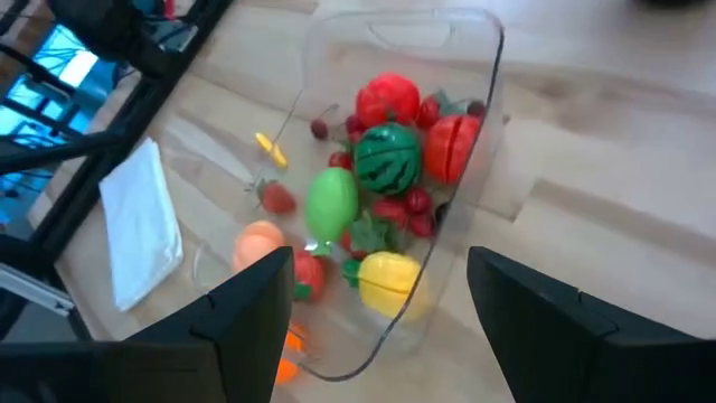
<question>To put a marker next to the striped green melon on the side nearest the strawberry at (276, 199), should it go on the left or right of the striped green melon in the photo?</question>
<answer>left</answer>
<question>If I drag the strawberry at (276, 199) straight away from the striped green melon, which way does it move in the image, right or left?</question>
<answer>left</answer>
